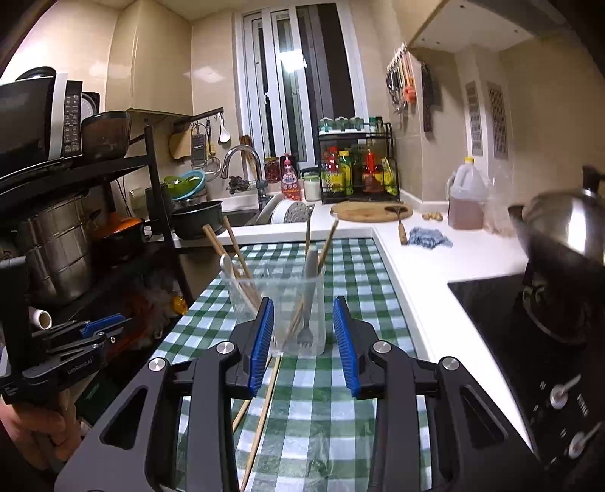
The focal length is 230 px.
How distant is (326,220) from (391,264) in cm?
42.9

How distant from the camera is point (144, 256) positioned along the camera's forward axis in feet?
2.454

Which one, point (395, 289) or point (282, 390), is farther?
point (395, 289)

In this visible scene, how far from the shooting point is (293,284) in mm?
305

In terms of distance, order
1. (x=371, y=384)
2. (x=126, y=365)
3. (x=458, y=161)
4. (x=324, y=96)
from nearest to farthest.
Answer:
(x=371, y=384), (x=126, y=365), (x=458, y=161), (x=324, y=96)

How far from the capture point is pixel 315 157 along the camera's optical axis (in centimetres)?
132.3

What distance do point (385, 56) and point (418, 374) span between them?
4.536ft

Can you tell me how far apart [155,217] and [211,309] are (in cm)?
75.5

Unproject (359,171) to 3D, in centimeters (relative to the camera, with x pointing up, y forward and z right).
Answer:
(40.2, 116.0, 30.2)

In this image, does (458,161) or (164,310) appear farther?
(164,310)

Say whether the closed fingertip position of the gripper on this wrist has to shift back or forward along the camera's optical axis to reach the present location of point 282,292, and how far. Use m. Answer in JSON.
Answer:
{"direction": "forward", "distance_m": 0.184}

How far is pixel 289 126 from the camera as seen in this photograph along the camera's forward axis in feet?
4.240

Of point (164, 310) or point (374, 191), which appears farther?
point (374, 191)

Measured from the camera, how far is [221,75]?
1094 mm

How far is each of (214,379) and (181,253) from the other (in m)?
0.989

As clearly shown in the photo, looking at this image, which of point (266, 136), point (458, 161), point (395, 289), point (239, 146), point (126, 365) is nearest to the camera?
point (395, 289)

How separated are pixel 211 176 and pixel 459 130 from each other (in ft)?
4.395

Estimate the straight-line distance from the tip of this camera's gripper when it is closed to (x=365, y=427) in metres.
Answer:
0.226

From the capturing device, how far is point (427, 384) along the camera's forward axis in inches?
2.39

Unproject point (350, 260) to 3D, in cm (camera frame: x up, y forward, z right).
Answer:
(-3.7, 67.2, 14.1)

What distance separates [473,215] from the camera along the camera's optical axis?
2.047 ft

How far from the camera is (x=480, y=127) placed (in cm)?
56.7

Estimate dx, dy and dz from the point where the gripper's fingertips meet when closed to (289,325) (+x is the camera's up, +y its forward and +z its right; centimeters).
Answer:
(-8.2, 21.0, -2.1)

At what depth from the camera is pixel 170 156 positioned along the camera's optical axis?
4.220ft

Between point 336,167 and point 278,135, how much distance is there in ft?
1.579

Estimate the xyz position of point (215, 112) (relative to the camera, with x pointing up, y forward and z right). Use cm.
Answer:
(83.0, 118.8, -53.5)

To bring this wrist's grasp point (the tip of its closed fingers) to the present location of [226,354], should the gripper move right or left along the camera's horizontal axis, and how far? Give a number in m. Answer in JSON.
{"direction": "left", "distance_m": 0.028}
